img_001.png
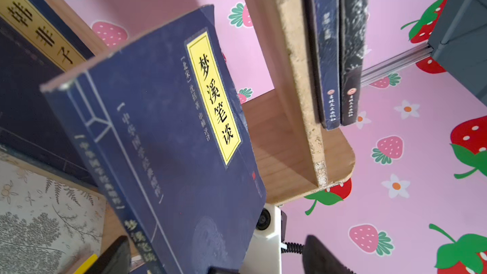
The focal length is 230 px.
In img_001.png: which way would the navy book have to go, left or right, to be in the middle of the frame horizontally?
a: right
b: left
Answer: a: right
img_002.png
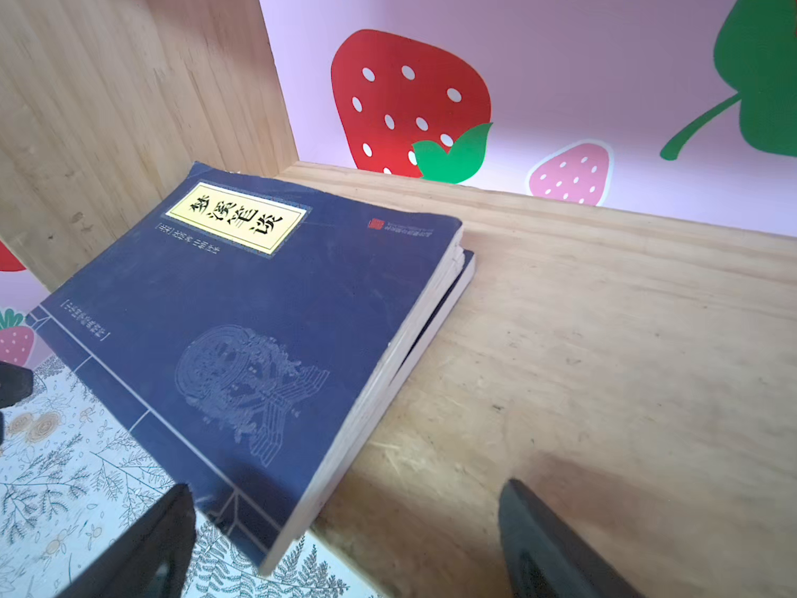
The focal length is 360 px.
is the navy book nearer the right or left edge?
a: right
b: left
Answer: b: left
